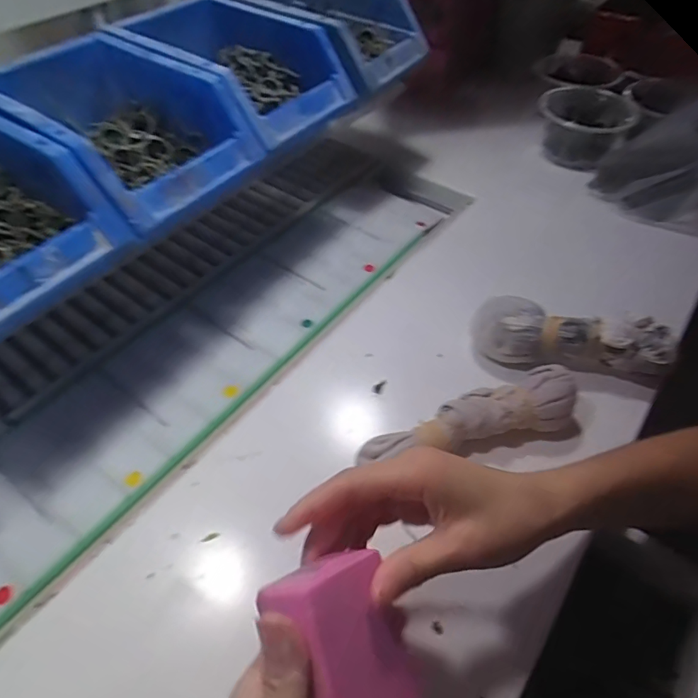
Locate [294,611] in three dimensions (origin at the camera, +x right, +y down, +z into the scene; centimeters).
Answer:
(-2.2, 10.6, 19.8)

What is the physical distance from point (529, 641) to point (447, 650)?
49 mm

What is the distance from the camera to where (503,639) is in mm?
295

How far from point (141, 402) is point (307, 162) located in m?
0.376

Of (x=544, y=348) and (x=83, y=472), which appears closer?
(x=83, y=472)

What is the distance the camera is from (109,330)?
45.4 centimetres

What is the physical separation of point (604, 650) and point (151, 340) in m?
0.434

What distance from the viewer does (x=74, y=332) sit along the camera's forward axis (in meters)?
0.451

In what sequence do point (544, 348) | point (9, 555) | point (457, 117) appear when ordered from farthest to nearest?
point (457, 117)
point (544, 348)
point (9, 555)

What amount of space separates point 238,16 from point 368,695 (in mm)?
540

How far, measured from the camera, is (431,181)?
62.0cm

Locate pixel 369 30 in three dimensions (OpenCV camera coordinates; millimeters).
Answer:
(22, -338, 522)

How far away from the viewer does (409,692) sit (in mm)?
222

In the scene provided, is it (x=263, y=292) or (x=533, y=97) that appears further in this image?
(x=533, y=97)

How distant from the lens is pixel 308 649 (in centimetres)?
19.5

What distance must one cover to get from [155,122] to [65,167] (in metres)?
0.125

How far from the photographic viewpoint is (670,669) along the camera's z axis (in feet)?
1.141

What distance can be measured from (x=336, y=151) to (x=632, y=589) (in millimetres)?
564

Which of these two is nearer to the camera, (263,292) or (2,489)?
(2,489)

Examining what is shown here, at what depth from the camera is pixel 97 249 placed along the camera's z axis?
11.89 inches

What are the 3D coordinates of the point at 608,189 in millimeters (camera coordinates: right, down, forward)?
(303, -186, 573)

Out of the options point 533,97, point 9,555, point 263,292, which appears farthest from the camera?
point 533,97

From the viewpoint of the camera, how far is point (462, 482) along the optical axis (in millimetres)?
237
